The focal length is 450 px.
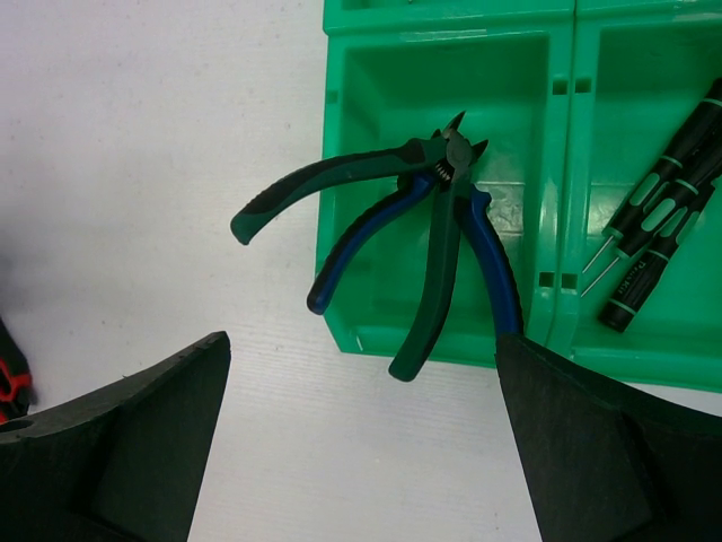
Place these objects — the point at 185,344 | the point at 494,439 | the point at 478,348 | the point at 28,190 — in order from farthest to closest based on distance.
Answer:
the point at 28,190 → the point at 185,344 → the point at 494,439 → the point at 478,348

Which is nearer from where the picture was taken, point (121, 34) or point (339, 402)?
point (339, 402)

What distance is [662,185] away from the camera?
24.6cm

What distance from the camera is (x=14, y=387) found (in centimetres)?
37.6

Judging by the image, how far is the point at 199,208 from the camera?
34.1 centimetres

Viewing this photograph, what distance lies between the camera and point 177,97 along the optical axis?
0.344 metres

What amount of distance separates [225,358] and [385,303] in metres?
0.166

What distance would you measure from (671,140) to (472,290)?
0.141m

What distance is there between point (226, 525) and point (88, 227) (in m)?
0.268

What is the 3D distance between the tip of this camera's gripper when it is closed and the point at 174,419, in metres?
0.062

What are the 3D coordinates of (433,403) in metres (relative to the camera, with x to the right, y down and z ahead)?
(0.045, 0.087, 0.296)

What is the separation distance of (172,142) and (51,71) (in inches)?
5.55

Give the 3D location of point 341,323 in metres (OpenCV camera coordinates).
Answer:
(-0.014, 0.028, 0.254)

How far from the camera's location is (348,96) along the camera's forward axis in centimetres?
23.5

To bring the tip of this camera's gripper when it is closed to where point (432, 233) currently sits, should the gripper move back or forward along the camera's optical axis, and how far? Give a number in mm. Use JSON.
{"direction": "forward", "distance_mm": 100}

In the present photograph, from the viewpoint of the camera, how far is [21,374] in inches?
14.98

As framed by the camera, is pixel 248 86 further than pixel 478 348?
Yes

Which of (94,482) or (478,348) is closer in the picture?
(94,482)

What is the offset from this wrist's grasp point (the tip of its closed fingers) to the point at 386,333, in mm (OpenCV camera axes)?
(14, 11, 110)

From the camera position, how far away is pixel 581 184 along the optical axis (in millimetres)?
198

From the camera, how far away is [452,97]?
0.275 meters

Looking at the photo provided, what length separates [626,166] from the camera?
0.854ft

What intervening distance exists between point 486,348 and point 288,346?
0.147 m

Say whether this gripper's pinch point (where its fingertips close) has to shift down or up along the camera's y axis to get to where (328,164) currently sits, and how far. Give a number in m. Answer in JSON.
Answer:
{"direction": "up", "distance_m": 0.075}

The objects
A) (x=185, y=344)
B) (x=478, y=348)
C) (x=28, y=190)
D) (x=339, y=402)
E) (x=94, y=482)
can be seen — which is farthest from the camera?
(x=28, y=190)

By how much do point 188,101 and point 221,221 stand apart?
0.099 m

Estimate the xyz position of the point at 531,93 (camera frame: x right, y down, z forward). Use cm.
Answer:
(9.7, -10.6, 25.8)
